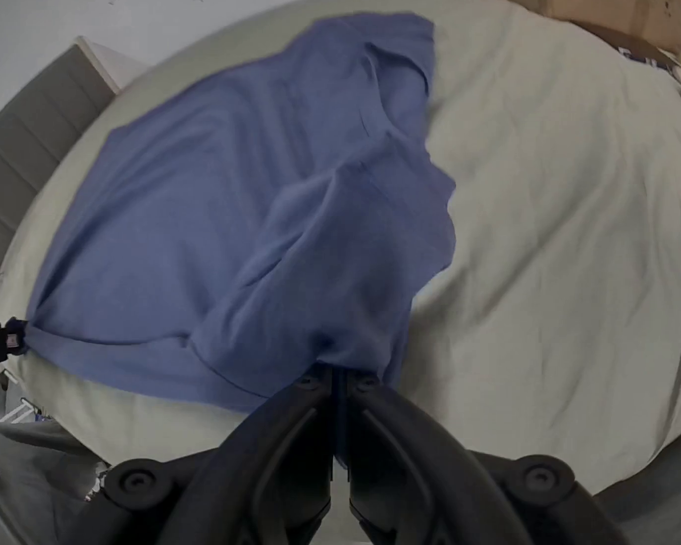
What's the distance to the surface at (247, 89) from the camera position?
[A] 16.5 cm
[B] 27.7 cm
B
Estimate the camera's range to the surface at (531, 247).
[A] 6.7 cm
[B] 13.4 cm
B
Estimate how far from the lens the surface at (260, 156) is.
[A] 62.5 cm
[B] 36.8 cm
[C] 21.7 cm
C
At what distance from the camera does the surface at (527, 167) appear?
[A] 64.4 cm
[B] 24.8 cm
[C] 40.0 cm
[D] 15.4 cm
D
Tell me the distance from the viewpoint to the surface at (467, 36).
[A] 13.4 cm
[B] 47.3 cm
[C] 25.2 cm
C
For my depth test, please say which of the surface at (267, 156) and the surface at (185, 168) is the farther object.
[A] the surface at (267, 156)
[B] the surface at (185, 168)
B
